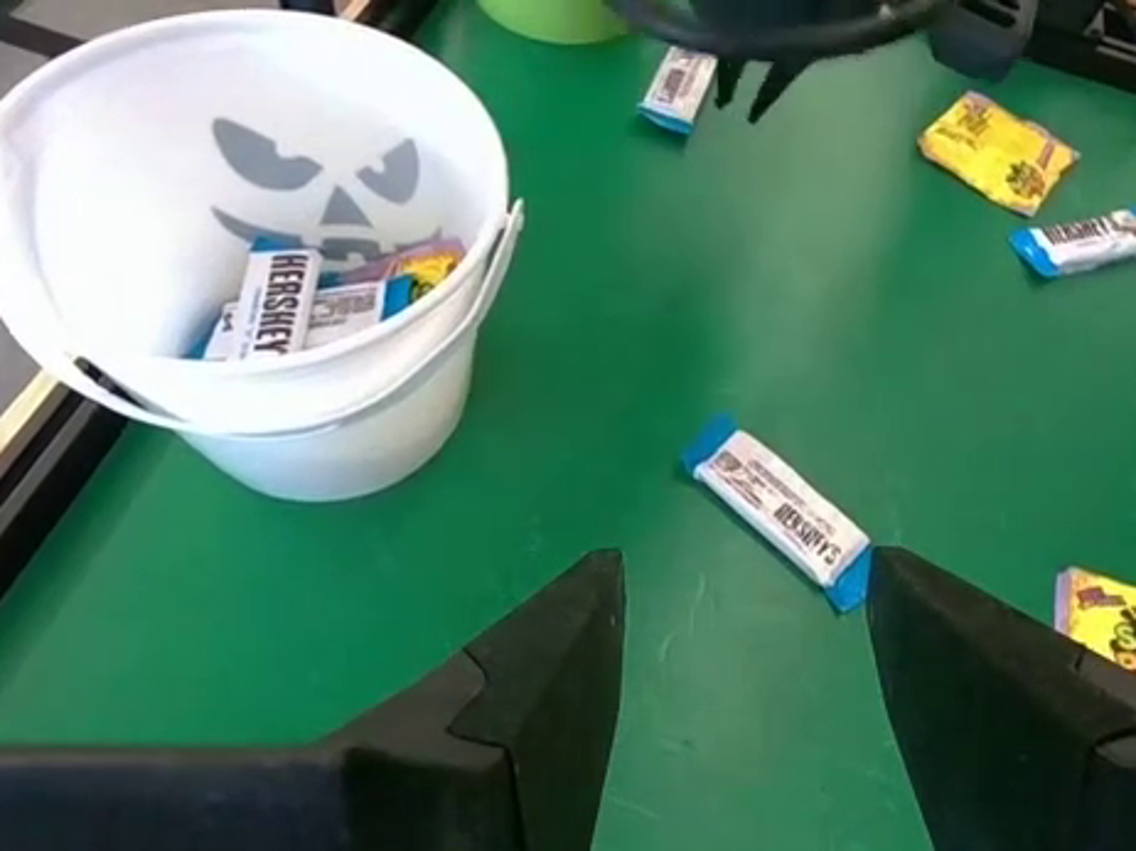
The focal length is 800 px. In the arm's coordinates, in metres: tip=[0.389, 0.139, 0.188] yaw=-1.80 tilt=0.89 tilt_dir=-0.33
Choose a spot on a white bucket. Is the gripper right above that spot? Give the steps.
White bucket: pixel (222, 126)
Spot straight below the gripper: (650, 788)
Offset right in the image ~ -0.166 m
Offset up in the image ~ 0.205 m
Image right, in the arm's axes = (cos(yaw), sin(yaw)) = (cos(-1.80), sin(-1.80)) = (-0.227, -0.974)
Image up, in the arm's axes = (-sin(yaw), cos(yaw)) = (0.974, -0.227)
Move = offset right * image right + offset up * image up = -0.166 * (-0.227, -0.974) + 0.205 * (0.974, -0.227) = (0.237, 0.115) m
Goal = tip + move = (0.389, 0.139) + (0.237, 0.115) = (0.626, 0.254) m
Length of the move = sqrt(0.237**2 + 0.115**2) = 0.263 m
Lined up (within 0.02 m)? 0.263 >= 0.02, so no
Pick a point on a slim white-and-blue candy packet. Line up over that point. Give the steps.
Slim white-and-blue candy packet: pixel (731, 458)
Spot straight below the gripper: (650, 788)
Offset right in the image ~ 0.031 m
Offset up in the image ~ 0.127 m
Image right, in the arm's axes = (cos(yaw), sin(yaw)) = (cos(-1.80), sin(-1.80)) = (-0.227, -0.974)
Image up, in the arm's axes = (-sin(yaw), cos(yaw)) = (0.974, -0.227)
Move = offset right * image right + offset up * image up = 0.031 * (-0.227, -0.974) + 0.127 * (0.974, -0.227) = (0.117, -0.059) m
Goal = tip + move = (0.389, 0.139) + (0.117, -0.059) = (0.506, 0.080) m
Length of the move = sqrt(0.117**2 + (-0.059)**2) = 0.131 m
Lined up already (within 0.02 m)? 0.131 >= 0.02, so no
